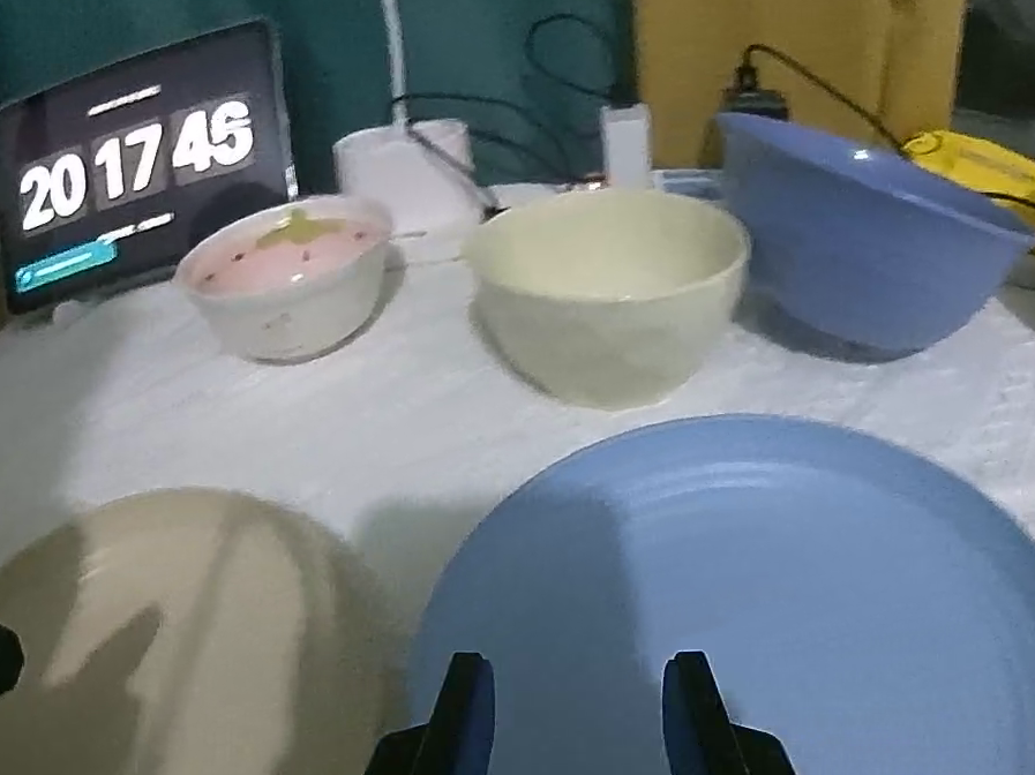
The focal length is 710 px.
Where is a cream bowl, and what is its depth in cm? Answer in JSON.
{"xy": [628, 254], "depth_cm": 34.0}
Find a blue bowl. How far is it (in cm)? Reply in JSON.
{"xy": [871, 249], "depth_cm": 25.0}
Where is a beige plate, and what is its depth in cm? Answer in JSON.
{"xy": [204, 681], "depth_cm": 20.7}
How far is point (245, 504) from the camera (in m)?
0.240
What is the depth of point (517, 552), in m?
0.215
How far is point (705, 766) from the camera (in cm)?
8.6
